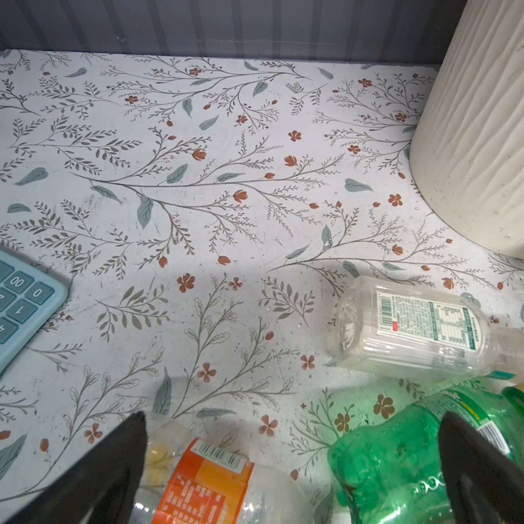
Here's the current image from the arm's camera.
**If a wipe transition reveals the image starting from the right edge, is the gripper revealed before or after the green bottle at <385, 464>?**
after

**If you push the green bottle at <385, 464> sideways from its right side, as seen from the camera, does it move away from the gripper or toward the gripper?**
toward the gripper

